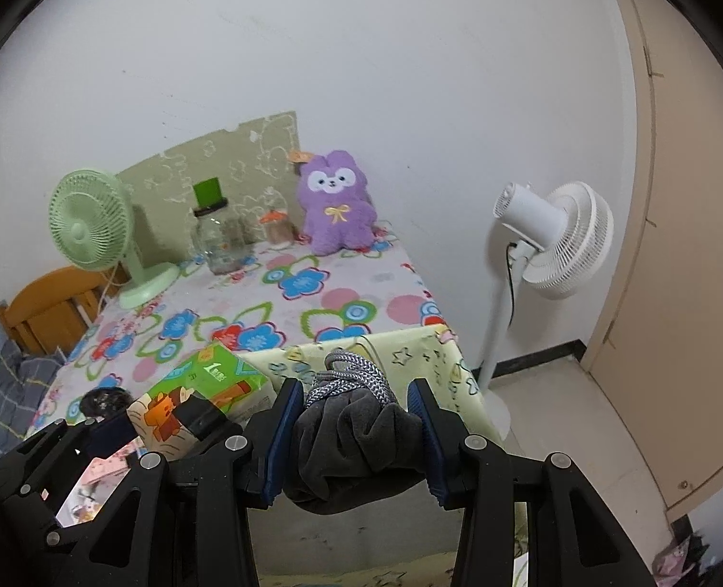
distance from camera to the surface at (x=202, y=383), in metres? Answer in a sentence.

Measured from the camera, the surface at (x=202, y=383) is 0.123 m away.

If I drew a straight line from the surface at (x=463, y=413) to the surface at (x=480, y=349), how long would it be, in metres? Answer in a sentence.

The 3D distance between the surface at (x=463, y=413) and the surface at (x=480, y=349) comes to 0.892 m.

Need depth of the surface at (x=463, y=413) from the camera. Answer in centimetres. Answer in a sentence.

The depth of the surface at (x=463, y=413) is 14.6 cm.

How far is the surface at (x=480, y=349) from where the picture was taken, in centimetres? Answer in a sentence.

The distance between the lens and the surface at (x=480, y=349) is 95.4 cm.

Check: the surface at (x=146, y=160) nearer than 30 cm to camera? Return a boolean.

false

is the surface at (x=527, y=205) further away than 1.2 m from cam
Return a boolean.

false

